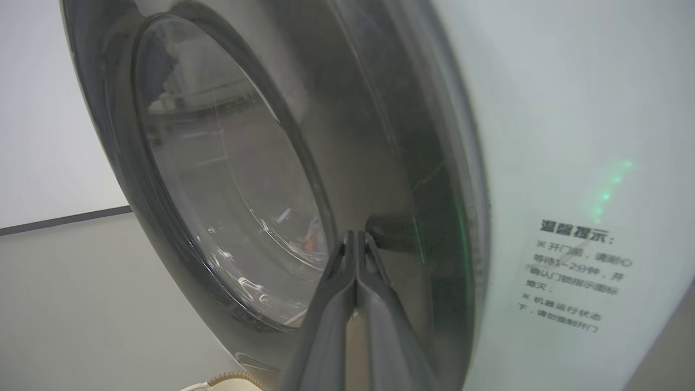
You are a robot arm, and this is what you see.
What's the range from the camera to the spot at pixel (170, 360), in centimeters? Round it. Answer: 56
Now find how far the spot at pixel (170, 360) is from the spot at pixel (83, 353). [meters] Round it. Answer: 0.23
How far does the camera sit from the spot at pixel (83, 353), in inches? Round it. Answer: 23
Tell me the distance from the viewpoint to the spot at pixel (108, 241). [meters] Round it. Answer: 1.02
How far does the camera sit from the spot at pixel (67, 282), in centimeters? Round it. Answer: 81
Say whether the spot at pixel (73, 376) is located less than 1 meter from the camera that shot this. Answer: yes
